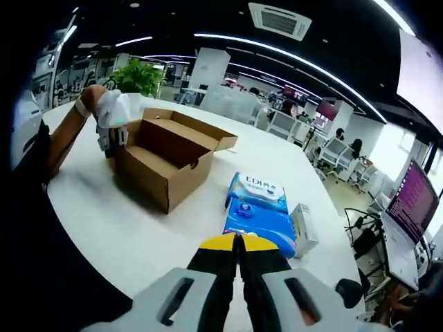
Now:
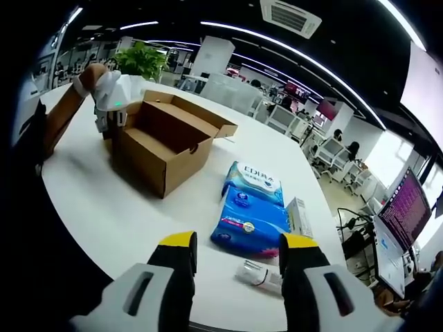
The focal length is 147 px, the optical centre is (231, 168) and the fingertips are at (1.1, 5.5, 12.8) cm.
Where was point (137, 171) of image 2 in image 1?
[141, 188]
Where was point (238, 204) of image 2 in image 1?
[241, 215]
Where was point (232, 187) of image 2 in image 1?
[234, 198]
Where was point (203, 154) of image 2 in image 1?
[204, 167]
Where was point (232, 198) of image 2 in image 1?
[235, 209]
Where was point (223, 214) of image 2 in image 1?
[226, 226]
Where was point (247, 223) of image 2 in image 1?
[251, 233]
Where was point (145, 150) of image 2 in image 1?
[146, 168]
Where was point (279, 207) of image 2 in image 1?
[284, 214]
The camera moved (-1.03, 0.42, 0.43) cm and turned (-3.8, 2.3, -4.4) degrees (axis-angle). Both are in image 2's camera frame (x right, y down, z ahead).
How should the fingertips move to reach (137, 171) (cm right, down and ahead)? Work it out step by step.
Same point in image 1: (141, 188)
Lens distortion: too large to triangulate
Depth ≈ 26.1 cm
Right of the camera ≈ -19.7 cm
Down from the camera ≈ 0.5 cm
From the fingertips = (right, down, depth) − fingertips = (-19.7, 0.5, 26.1) − (1.1, 5.5, 12.8) = (-20.8, -5.0, 13.3) cm
If I closed now, would that point be between the fingertips? no
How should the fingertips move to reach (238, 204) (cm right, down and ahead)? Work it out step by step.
Same point in image 1: (241, 215)
Lens distortion: small
Corrected for the turn = (241, 215) rotated by (3.8, -2.3, 4.4) degrees = (232, 205)
Shift in x = 232 − 238 = -6 px, too small to triangulate
Depth ≈ 24.4 cm
Right of the camera = (x − centre x) × depth / focal length = (238 − 231) × 24.4 / 147 = 1.2 cm
Down from the camera = (y − centre y) × depth / focal length = (204 − 168) × 24.4 / 147 = 6.0 cm
From the fingertips = (right, down, depth) − fingertips = (1.2, 6.0, 24.4) − (1.1, 5.5, 12.8) = (0.1, 0.5, 11.6) cm
If I closed now, would that point be between the fingertips? no
